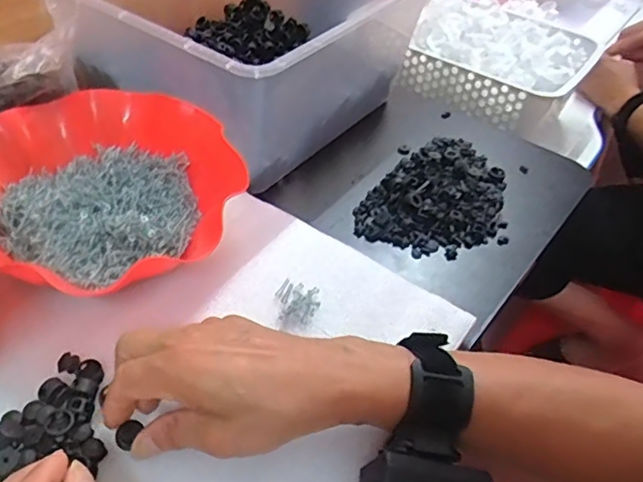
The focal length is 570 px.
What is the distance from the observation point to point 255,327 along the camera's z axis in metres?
0.349

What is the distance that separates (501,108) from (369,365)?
0.514 m

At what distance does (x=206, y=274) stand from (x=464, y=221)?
0.759 feet

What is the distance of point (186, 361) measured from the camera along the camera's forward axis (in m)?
0.295

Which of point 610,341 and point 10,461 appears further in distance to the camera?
point 610,341

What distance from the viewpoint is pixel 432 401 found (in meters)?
0.318

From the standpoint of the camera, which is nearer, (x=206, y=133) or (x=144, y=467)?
(x=144, y=467)

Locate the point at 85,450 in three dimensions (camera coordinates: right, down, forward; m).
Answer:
(-0.141, 0.125, 0.330)

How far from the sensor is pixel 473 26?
808 mm

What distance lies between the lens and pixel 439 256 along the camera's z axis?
493mm

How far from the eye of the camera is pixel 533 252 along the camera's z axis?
0.506 metres

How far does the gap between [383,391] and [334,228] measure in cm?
22.4

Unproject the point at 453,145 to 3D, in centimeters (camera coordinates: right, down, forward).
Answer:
(13.8, -10.0, 60.8)

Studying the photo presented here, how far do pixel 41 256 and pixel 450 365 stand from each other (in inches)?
11.82

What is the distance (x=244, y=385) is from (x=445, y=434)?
0.119 meters

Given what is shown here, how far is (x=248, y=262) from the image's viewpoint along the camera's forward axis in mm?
452

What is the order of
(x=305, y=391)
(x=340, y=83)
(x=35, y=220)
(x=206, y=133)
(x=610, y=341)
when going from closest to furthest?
(x=305, y=391)
(x=35, y=220)
(x=206, y=133)
(x=340, y=83)
(x=610, y=341)

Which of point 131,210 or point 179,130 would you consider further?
point 179,130

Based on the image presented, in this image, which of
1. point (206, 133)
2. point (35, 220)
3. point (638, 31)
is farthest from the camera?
point (638, 31)

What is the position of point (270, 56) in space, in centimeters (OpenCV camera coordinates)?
(-6.3, -22.4, 69.9)

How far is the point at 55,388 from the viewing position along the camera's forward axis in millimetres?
350

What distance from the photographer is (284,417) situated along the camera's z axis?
0.301m

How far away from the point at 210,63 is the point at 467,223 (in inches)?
10.09
